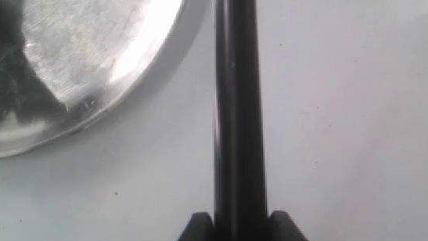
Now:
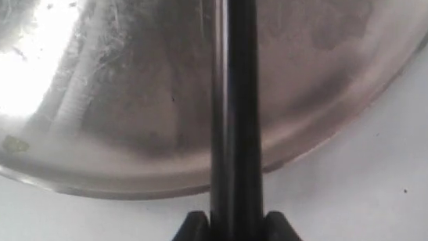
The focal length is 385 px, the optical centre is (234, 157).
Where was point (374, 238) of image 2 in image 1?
[93, 226]
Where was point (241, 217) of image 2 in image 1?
moved
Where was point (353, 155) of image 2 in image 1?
[94, 164]
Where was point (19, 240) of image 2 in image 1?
out of view
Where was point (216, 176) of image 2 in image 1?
moved
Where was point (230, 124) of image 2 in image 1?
moved
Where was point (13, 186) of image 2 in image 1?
out of view
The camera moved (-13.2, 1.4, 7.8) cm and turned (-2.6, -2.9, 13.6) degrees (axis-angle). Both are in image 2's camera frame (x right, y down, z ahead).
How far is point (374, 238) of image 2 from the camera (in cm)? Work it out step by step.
Match in image 1: (93, 226)
Lens distortion: small
With the camera's turn undone = (93, 226) rotated by (2.6, 2.9, -13.6) degrees = (133, 235)
Parallax in x = 133 - 374 = -241 px
Pixels from centre = 133 - 234 = -101 px
Depth = (focal length * move right - pixels from centre * move ahead) / parallax = (385 * (-13.2) - (-101) * 7.8) / (-241) = (-5082 - (-787.8)) / (-241) = -4294.2 / (-241) = 17.8 cm
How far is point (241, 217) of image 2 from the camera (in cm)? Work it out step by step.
Match in image 1: it moved, so can't triangulate
Depth ≈ 11.1 cm
